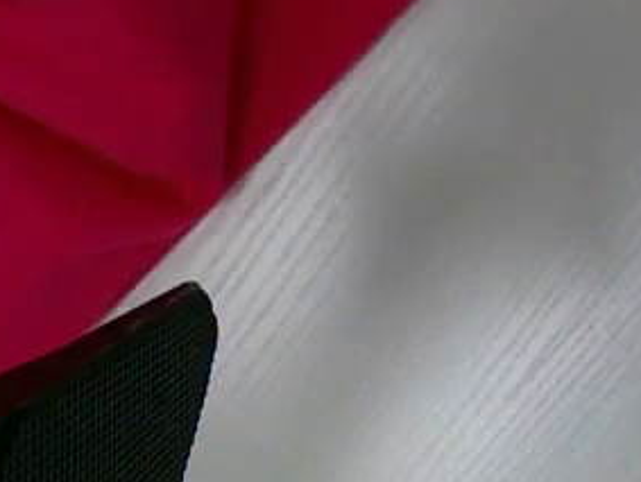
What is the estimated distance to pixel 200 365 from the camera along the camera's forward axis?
5.88 inches

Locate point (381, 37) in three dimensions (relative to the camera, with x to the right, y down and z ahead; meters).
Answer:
(0.017, -0.056, 0.242)

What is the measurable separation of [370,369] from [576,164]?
84 mm

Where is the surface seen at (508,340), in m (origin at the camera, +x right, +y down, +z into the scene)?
(0.054, 0.029, 0.252)

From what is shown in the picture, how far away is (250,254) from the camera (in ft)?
0.857

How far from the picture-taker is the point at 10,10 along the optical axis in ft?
0.674

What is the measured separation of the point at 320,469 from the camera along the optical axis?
0.270 meters

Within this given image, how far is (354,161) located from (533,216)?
53mm

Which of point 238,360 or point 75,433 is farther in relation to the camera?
point 238,360

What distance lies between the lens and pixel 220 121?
23.0 centimetres

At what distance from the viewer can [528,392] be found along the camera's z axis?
0.254 meters

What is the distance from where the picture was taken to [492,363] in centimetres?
25.4

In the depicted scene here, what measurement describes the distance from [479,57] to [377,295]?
7.3 cm

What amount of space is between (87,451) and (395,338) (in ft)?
0.508

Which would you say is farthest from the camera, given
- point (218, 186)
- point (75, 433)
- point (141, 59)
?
point (218, 186)

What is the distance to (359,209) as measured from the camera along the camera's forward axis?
0.253m

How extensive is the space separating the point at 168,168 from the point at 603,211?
0.117 m

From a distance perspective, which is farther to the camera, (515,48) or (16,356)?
(16,356)

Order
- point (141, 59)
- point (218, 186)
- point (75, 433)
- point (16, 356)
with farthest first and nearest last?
point (16, 356) > point (218, 186) > point (141, 59) > point (75, 433)

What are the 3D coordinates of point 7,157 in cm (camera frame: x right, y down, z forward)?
(-7.7, -2.1, 23.7)

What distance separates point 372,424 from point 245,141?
9.0cm

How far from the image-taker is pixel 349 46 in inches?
9.32

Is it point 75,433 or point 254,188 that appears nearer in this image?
point 75,433
